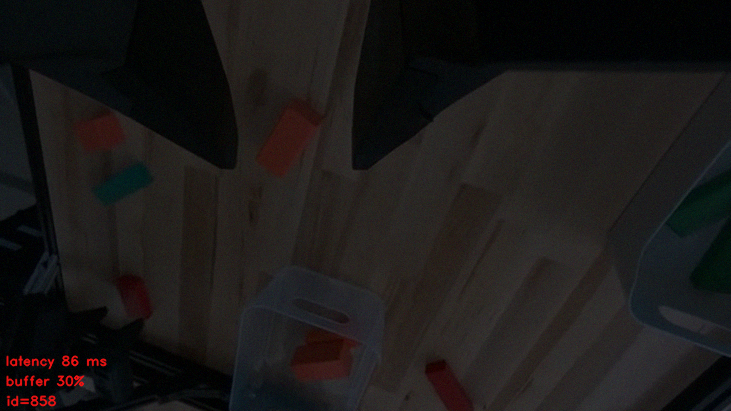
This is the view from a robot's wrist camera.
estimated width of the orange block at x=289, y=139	0.03 m
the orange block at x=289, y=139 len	0.07 m
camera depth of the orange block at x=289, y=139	0.35 m
